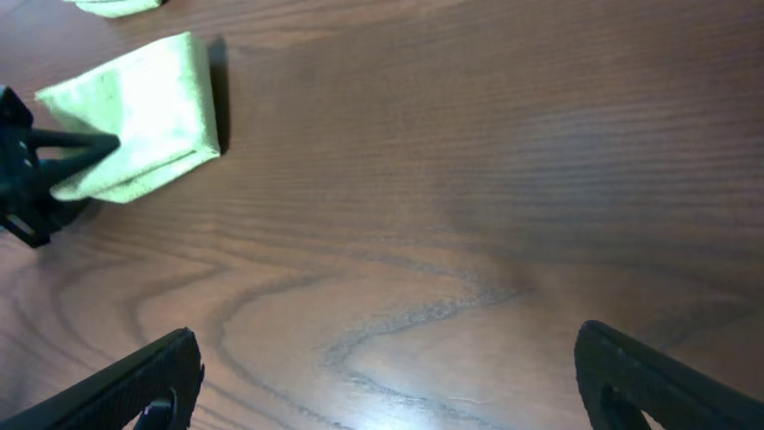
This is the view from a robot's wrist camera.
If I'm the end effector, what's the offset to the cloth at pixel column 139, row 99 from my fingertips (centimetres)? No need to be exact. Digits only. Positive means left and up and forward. [20, 3, 25]
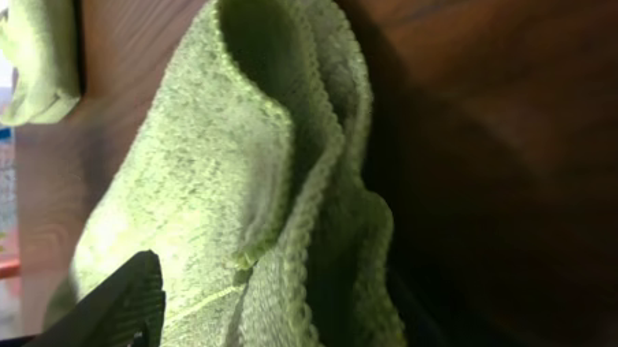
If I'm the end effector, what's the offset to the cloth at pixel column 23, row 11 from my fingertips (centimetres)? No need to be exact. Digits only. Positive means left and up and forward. [19, 0, 27]
